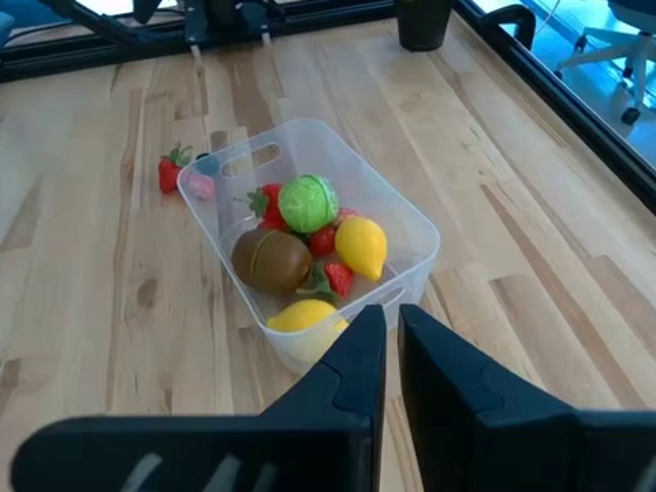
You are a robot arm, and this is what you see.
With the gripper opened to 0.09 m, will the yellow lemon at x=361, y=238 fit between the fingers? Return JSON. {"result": true}
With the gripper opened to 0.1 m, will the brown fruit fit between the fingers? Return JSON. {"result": true}
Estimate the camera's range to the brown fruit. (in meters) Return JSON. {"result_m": 0.353}
